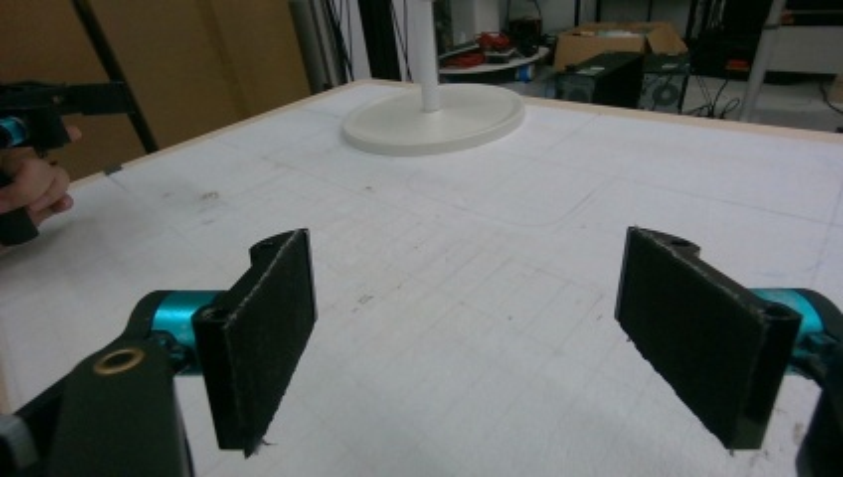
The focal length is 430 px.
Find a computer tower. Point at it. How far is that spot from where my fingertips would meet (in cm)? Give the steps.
Where the fingertips would meet: at (455, 263), depth ≈ 11.2 cm
Computer tower: at (665, 66), depth ≈ 159.4 cm
Ahead = object depth − fingertip depth = 159.4 − 11.2 = 148.2 cm
Right of the fingertips ≈ 89.7 cm
Down from the fingertips ≈ -64.3 cm
Straight-line distance = √(ahead² + right² + down²) = √(148.2² + 89.7² + (-64.3)²) = 184.8 cm
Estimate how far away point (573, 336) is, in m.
0.209
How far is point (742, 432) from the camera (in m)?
0.067
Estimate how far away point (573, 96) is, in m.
1.644
